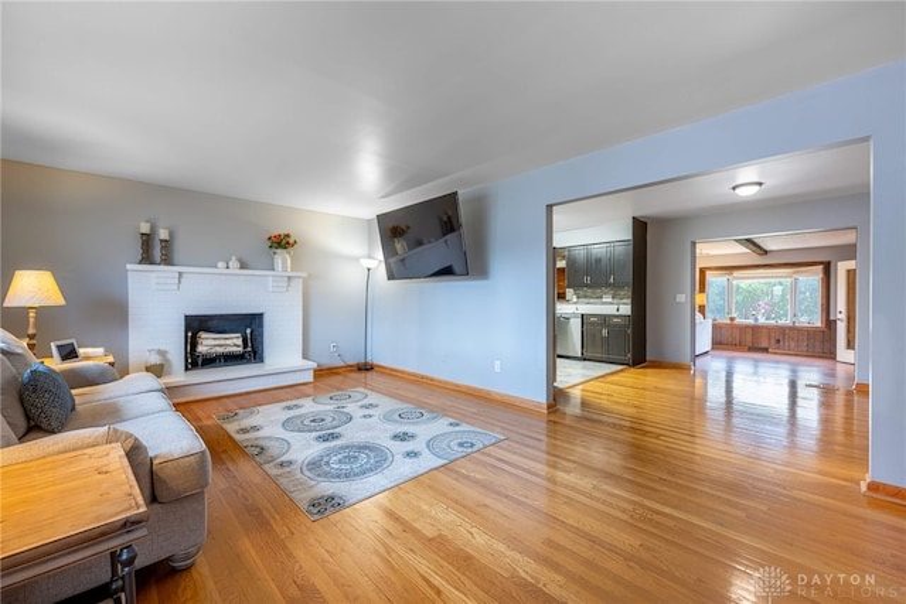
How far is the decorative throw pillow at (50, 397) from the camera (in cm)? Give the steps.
Edge pixels: (47, 365), (47, 432)
Physical size ≈ 30.8 cm
Apparent size = 432 - 365 = 67 px
Focal length ≈ 370 px
Distance from the camera = focal length · physical size / apparent size = 370 · 30.8 / 67 = 170.1 cm
